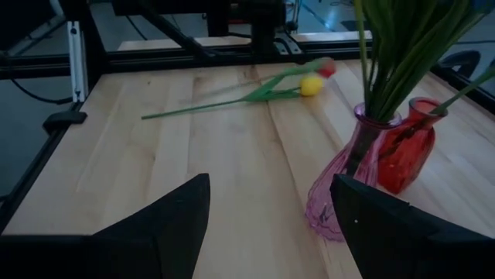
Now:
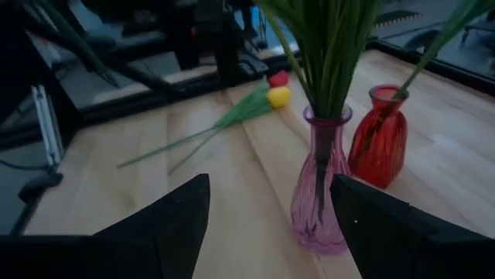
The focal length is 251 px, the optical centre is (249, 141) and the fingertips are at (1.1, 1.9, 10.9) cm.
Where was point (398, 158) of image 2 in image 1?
[416, 169]
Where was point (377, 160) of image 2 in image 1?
[397, 166]
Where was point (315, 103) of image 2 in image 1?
[370, 103]
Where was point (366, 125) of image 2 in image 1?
[397, 132]
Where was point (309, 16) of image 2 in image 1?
[398, 21]
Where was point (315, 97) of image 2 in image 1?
[373, 97]
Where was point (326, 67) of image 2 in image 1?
[396, 72]
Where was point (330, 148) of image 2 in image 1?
[369, 147]
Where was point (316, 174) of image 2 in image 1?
[347, 166]
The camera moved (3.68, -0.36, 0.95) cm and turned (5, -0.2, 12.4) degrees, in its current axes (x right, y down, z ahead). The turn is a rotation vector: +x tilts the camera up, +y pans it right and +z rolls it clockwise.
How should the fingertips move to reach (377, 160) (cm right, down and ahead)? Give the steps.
Match in image 1: (397, 166)
Lens distortion: small
With the camera's turn undone = (397, 166) rotated by (-5, 0.2, -12.4) degrees = (404, 155)
Shift in x = 404 - 377 = 27 px
Pixels from centre = 404 - 249 = 155 px
Depth = (focal length * move right - pixels from centre * move ahead) / shift = (251 * 3.68 - 155 * 0.95) / 27 = (923.68 - 147.25) / 27 = 776.43 / 27 = 28.8 cm
Right of the camera = (x - centre x) * depth / focal length = (377 - 249) * 28.8 / 251 = 14.7 cm
Down from the camera = (y - centre y) * depth / focal length = (160 - 141) * 28.8 / 251 = 2.2 cm
From the fingertips = (right, down, depth) - fingertips = (14.7, 2.2, 28.8) - (1.1, 1.9, 10.9) = (13.6, 0.3, 17.9) cm
Between the fingers? no
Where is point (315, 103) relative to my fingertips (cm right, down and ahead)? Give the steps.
Match in image 1: (370, 103)
Lens distortion: small
With the camera's turn undone = (370, 103) rotated by (-5, 0.2, -12.4) degrees = (361, 100)
Shift in x = 361 - 315 = 46 px
Pixels from centre = 361 - 249 = 112 px
Depth = (focal length * move right - pixels from centre * move ahead) / shift = (251 * 3.68 - 112 * 0.95) / 46 = (923.68 - 106.4) / 46 = 817.28 / 46 = 17.8 cm
Right of the camera = (x - centre x) * depth / focal length = (315 - 249) * 17.8 / 251 = 4.7 cm
Down from the camera = (y - centre y) * depth / focal length = (103 - 141) * 17.8 / 251 = -2.7 cm
From the fingertips = (right, down, depth) - fingertips = (4.7, -2.7, 17.8) - (1.1, 1.9, 10.9) = (3.6, -4.6, 6.9) cm
Between the fingers? no
